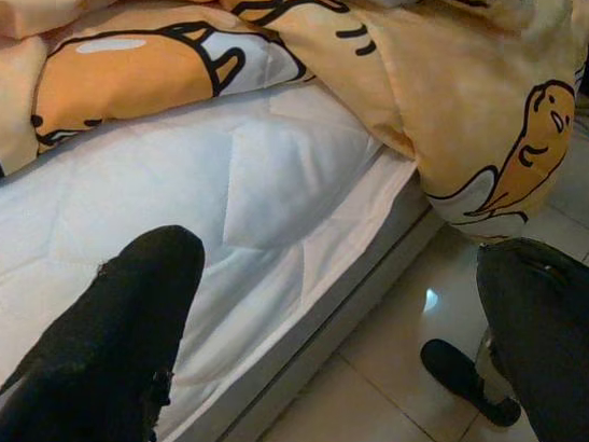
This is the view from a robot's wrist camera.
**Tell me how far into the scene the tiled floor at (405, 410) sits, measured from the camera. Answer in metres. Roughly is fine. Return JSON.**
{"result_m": 0.79}

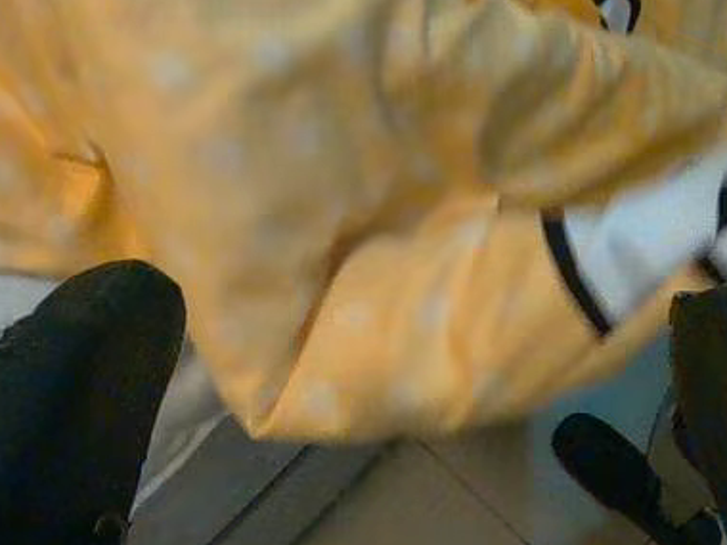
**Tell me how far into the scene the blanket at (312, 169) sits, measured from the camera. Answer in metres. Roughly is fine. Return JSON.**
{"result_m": 0.25}

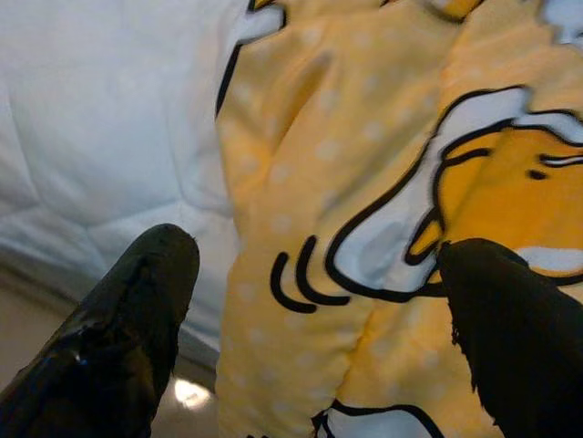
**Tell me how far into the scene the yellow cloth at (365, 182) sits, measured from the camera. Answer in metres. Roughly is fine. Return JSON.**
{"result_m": 0.21}

